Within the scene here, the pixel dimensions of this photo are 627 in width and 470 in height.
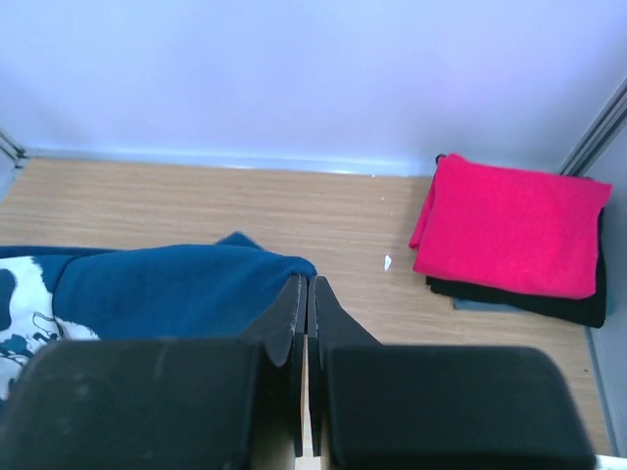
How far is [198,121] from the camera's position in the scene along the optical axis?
0.739 meters

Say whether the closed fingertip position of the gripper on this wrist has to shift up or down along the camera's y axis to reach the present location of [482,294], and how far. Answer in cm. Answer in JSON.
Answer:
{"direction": "down", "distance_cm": 7.1}

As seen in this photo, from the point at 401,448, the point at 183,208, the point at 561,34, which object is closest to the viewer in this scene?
the point at 401,448

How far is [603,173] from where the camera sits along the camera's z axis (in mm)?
627

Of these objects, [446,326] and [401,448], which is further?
[446,326]

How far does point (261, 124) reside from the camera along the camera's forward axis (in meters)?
0.725

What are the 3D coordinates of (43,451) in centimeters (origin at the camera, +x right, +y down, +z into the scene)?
(-2.1, 1.6, 2.9)

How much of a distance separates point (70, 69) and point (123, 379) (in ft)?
2.682

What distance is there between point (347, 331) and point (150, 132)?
0.810 metres

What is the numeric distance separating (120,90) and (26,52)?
151 millimetres

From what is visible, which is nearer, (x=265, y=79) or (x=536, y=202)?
(x=536, y=202)

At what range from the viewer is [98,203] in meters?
0.772

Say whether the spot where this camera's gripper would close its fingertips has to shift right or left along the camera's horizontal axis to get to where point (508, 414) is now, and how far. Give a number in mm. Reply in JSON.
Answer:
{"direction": "right", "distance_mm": 18}

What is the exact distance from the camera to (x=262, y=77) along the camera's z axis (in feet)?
2.073

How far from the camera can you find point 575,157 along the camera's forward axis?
68.1 cm

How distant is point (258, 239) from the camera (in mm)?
700

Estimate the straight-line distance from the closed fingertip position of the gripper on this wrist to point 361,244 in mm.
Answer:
536

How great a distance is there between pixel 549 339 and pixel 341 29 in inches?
21.71

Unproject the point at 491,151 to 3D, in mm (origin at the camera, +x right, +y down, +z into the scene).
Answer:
(326, -154, 706)

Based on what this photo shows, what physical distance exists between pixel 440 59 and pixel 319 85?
0.190 metres

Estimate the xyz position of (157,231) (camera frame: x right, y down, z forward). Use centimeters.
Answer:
(-29.9, -0.6, 72.5)

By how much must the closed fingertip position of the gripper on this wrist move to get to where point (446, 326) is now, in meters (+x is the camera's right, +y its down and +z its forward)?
(0.207, 0.125, 0.447)

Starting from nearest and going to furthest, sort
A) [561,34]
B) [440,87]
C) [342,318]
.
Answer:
[342,318] < [561,34] < [440,87]

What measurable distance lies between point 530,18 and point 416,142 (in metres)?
0.259

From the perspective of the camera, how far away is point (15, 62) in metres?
0.671

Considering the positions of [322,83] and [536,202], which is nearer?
[536,202]

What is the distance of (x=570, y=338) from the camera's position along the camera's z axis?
1.881ft
